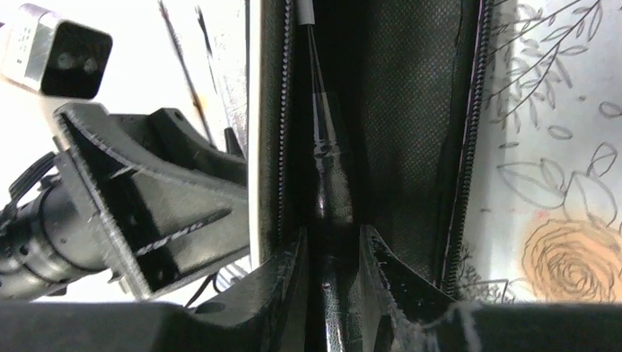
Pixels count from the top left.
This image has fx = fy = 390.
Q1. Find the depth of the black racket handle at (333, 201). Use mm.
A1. Around 128 millimetres

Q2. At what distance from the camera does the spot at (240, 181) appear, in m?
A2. Around 0.247 metres

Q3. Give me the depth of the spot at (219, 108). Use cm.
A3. Around 45.4 centimetres

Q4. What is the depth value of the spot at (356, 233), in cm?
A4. Around 13.2 centimetres

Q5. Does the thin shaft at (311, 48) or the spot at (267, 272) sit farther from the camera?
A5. The thin shaft at (311, 48)

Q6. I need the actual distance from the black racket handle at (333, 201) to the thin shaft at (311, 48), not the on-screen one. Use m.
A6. Around 0.049 metres

